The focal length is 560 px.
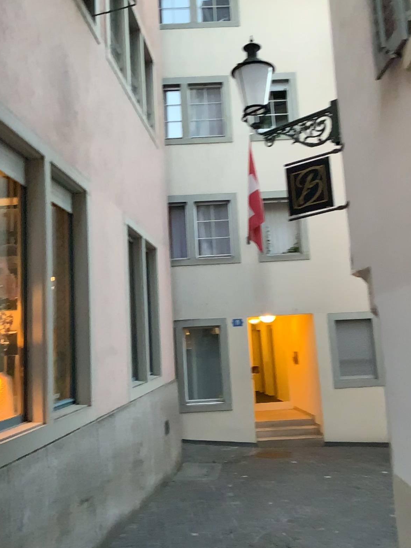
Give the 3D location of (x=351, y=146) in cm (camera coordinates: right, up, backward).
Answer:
(124, 109, -471)

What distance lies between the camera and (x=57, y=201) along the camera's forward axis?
15.5ft

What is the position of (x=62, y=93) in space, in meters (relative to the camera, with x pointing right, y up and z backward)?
(-1.25, 1.58, -4.84)

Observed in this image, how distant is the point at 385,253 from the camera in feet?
13.1

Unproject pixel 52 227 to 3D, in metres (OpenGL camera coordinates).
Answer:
(-1.26, 0.38, -4.59)

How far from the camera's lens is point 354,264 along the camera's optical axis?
4.90 metres

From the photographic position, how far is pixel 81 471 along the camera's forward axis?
457cm

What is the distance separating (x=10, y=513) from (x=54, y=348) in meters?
1.42

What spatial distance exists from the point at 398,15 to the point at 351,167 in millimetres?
1661

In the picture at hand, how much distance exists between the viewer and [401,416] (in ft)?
12.5

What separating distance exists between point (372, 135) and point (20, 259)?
9.29ft

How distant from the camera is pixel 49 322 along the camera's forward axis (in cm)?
432

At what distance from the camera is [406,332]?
3.55 m

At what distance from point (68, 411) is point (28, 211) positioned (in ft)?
5.43

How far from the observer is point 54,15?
15.9 ft

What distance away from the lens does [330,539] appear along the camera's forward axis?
486 cm
